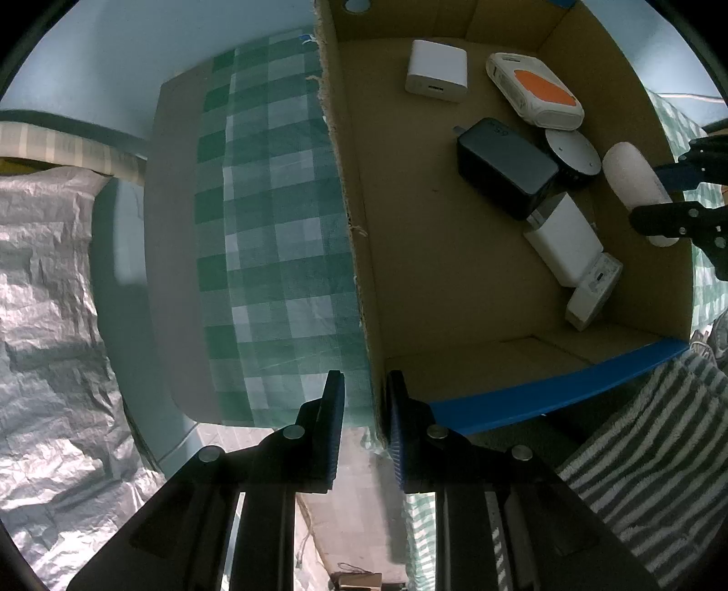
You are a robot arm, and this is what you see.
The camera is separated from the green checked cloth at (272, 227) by 205 mm.
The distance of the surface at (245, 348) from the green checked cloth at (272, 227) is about 101 mm.
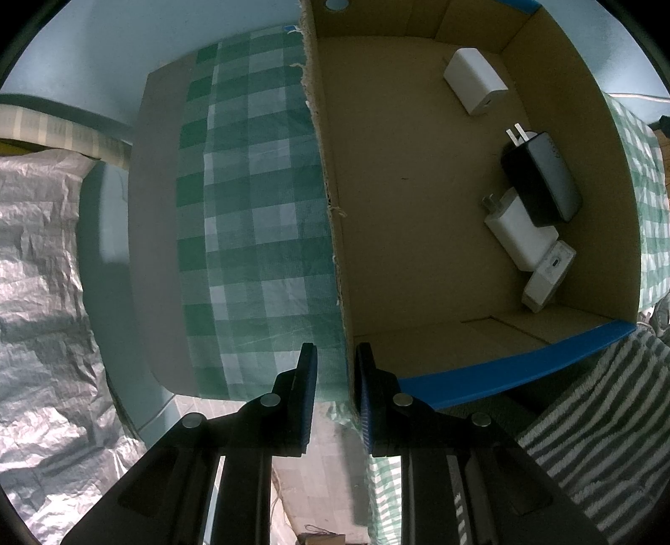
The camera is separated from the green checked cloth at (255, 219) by 202 mm.
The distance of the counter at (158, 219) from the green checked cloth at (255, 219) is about 104 mm.
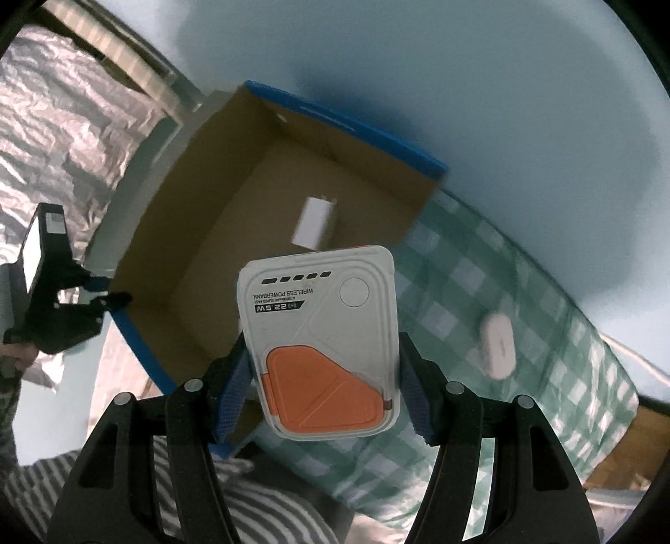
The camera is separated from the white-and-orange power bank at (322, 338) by 96 mm.
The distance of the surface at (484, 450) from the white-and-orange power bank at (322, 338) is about 306 mm.
